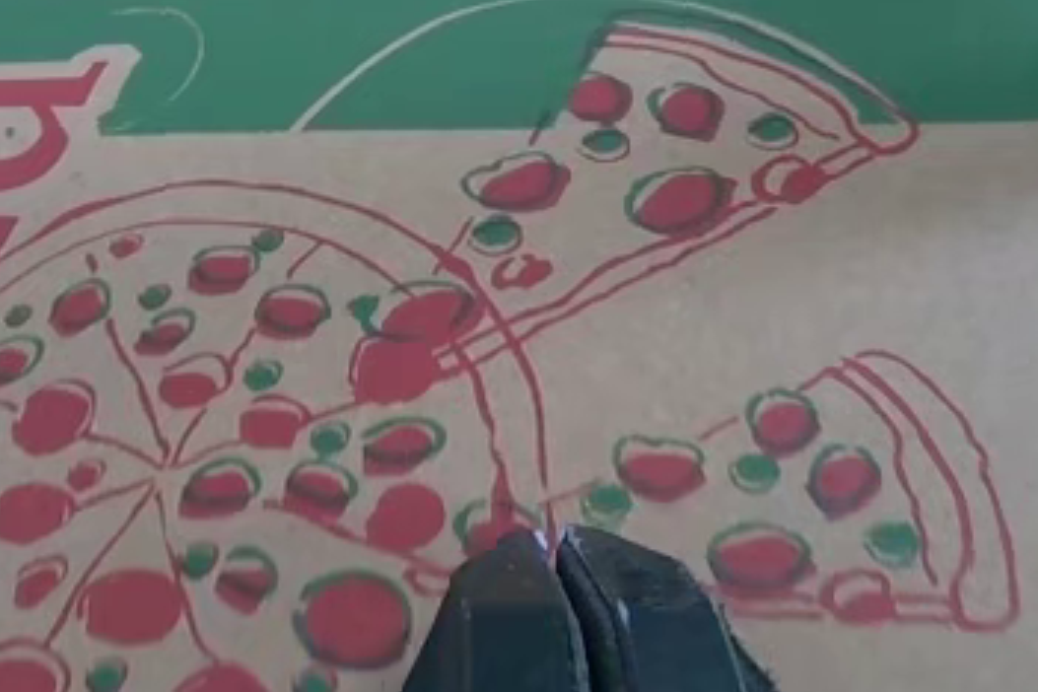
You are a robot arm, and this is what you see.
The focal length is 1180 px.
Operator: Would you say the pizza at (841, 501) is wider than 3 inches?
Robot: no
